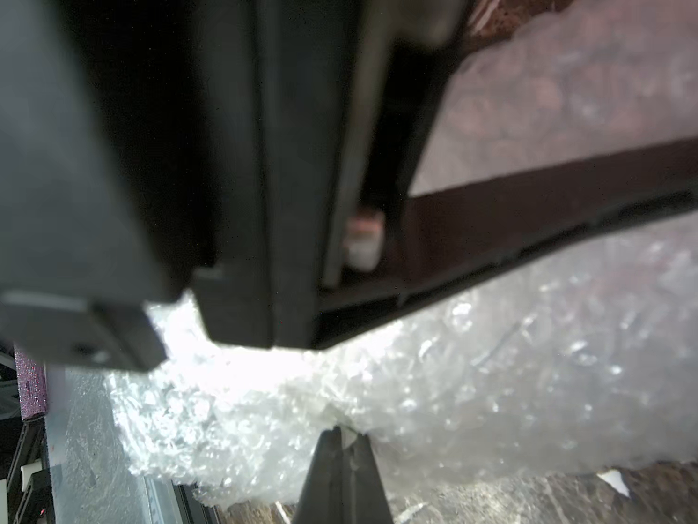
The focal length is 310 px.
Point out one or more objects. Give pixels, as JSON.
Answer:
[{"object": "bubble wrap", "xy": [500, 391]}]

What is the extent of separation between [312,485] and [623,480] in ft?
0.377

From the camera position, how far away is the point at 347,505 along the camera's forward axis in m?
0.065

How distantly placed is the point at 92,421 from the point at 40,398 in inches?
10.60

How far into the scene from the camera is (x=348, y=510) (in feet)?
0.210

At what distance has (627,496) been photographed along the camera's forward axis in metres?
0.111

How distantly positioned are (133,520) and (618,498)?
42.4cm

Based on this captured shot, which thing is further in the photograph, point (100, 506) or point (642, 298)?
point (100, 506)

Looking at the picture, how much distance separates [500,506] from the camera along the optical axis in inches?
5.22

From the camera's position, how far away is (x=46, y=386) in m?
0.572

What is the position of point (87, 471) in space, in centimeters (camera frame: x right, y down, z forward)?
(-35.6, 26.6, 41.1)

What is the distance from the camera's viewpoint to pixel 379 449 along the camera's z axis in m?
0.085

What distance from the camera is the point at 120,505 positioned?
34.4cm

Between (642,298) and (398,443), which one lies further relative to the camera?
(398,443)

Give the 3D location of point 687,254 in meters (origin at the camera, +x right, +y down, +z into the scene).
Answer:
(0.057, -0.001, 0.055)

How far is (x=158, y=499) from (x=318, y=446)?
321 mm

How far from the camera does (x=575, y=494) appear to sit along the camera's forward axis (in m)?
0.120

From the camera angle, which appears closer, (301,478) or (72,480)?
(301,478)
